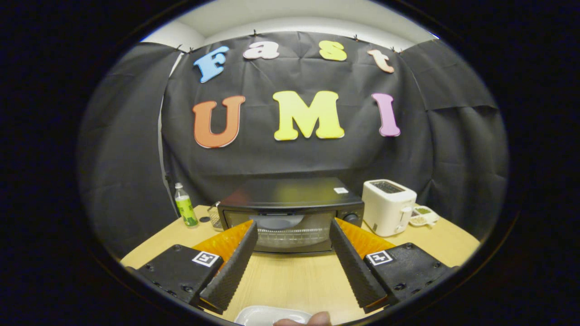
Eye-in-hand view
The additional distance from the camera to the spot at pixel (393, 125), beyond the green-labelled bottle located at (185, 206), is 0.253 m.
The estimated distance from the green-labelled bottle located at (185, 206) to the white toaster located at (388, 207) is 0.654 m.
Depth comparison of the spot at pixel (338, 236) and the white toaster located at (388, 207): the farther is the white toaster located at (388, 207).
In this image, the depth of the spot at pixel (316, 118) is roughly 0.681 m.
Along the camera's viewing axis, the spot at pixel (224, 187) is 0.672 m out.
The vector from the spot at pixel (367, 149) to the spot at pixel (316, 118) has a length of 0.308 m.
